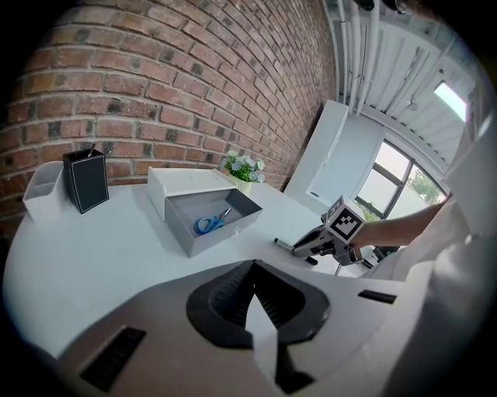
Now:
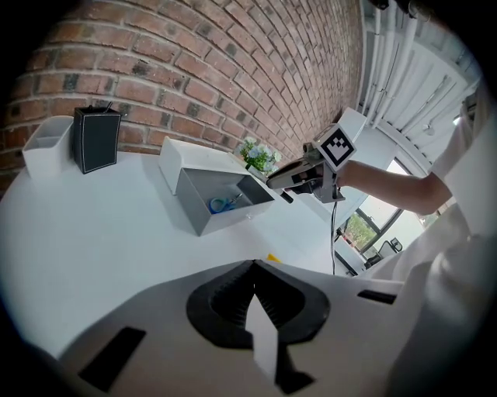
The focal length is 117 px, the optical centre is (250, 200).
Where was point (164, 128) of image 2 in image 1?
[147, 157]
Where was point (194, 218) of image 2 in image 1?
[183, 241]
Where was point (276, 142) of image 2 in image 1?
[261, 148]
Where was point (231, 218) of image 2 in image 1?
[217, 236]
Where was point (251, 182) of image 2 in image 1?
[239, 195]
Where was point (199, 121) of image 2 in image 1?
[179, 144]
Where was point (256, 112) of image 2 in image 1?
[234, 124]
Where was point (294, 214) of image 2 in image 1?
[288, 217]
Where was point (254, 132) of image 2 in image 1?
[236, 143]
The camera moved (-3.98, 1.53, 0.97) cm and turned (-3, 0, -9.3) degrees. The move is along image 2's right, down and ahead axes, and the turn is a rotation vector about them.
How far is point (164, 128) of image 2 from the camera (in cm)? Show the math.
In image 1: (147, 157)
Lens distortion: too large to triangulate
Estimated depth ≈ 27.5 cm
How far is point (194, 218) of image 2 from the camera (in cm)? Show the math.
In image 1: (183, 241)
Lens distortion: too large to triangulate
Estimated depth ≈ 18.6 cm
